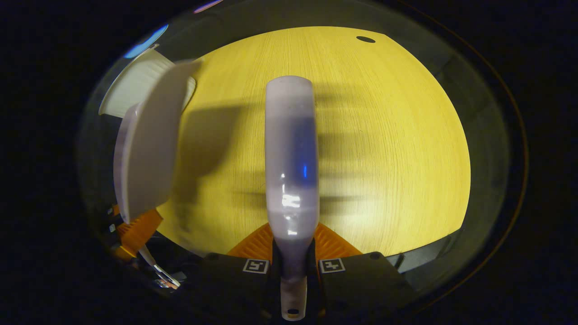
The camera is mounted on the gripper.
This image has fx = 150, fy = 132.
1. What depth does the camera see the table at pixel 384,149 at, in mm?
approx. 188 mm
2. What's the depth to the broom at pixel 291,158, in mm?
approx. 98 mm
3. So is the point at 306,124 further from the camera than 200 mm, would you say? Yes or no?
no
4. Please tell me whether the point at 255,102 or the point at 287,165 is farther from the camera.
the point at 255,102
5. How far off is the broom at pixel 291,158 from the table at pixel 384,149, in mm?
approx. 172 mm
